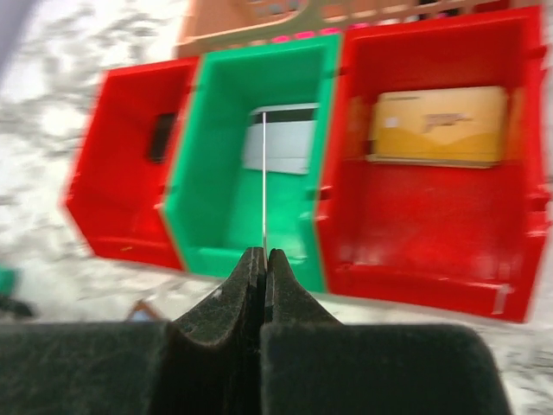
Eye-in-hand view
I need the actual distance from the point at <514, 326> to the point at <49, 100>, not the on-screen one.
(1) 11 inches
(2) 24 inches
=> 2
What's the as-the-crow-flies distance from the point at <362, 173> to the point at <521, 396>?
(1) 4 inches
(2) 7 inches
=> 2
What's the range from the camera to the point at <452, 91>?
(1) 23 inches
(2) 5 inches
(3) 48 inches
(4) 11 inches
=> 4
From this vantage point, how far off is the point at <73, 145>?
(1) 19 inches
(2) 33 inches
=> 1
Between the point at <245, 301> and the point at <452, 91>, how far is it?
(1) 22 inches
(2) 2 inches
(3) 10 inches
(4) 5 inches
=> 3
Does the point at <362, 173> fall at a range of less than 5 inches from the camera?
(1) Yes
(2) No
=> 2
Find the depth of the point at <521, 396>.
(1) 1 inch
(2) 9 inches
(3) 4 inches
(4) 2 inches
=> 2
